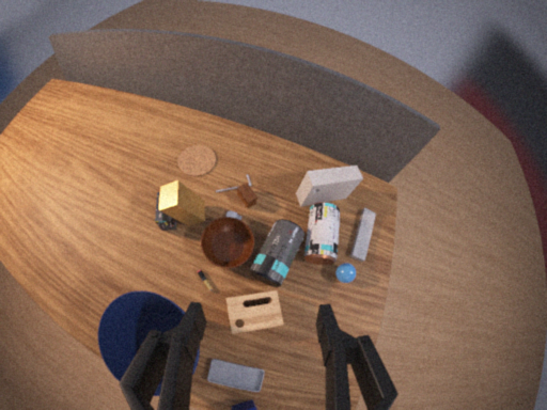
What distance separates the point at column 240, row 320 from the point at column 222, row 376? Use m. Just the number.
0.124
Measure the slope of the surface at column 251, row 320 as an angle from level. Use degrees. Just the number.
0
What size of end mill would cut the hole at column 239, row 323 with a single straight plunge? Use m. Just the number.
0.016
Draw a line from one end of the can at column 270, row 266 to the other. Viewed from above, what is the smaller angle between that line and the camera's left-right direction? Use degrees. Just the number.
64
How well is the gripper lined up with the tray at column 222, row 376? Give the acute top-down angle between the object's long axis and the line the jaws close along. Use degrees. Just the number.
12
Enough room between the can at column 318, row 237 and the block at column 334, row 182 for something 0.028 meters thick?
no
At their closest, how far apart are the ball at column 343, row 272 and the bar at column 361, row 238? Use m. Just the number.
0.027
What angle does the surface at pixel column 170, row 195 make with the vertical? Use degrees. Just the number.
64
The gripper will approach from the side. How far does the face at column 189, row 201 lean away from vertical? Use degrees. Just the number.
26
